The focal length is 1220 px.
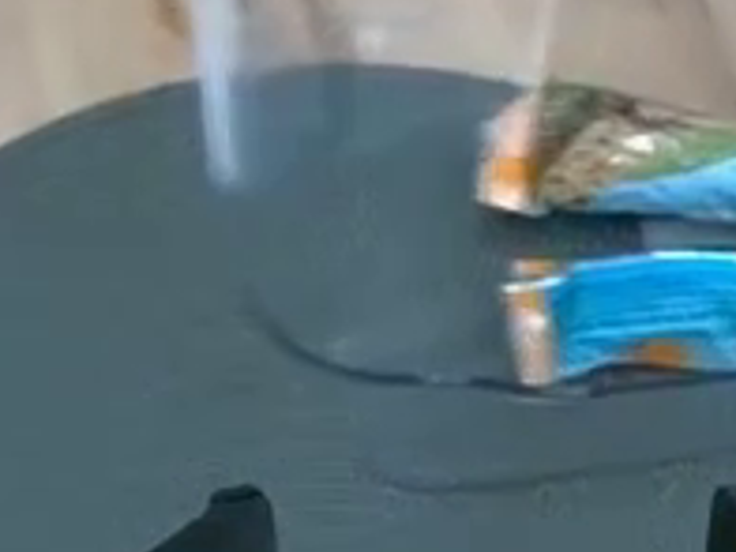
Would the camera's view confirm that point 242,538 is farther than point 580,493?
No

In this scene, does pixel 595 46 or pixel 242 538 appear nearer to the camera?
pixel 242 538

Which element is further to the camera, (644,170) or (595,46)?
(595,46)

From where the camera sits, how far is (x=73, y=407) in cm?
31.9

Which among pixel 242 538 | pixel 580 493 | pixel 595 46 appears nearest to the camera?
pixel 242 538

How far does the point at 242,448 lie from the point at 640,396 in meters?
0.10

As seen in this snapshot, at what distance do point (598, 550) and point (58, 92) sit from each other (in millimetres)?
200

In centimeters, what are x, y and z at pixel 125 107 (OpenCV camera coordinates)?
(-6.9, -4.8, 35.8)

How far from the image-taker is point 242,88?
1.176 ft

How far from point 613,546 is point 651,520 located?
0.01 metres

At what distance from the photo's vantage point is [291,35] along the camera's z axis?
0.37 metres

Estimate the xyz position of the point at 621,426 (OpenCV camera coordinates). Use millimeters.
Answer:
(64, 38, 307)

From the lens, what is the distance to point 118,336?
12.86 inches

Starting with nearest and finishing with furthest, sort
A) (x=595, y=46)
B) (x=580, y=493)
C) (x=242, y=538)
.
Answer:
1. (x=242, y=538)
2. (x=580, y=493)
3. (x=595, y=46)

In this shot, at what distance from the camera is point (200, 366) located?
32.2 centimetres

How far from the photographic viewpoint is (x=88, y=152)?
13.87 inches

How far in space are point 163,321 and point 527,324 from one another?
0.10m

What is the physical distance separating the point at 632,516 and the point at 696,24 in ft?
0.49

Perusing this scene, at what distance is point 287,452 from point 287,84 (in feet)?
0.36

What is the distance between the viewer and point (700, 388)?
307 mm

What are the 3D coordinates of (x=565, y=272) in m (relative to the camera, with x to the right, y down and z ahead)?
(0.049, -0.001, 0.303)

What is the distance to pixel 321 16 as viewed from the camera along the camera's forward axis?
1.209 ft

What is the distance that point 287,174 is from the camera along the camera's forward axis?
0.34m
